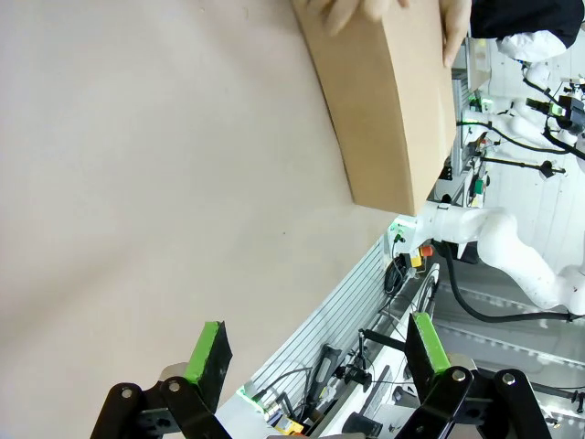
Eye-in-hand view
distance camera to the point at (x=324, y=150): 42.1 centimeters
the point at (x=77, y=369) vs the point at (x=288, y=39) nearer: the point at (x=77, y=369)
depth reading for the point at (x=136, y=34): 20.5 centimeters
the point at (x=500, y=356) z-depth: 242.3 centimeters
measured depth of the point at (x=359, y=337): 99.4 centimeters
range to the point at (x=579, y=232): 248.3 centimeters
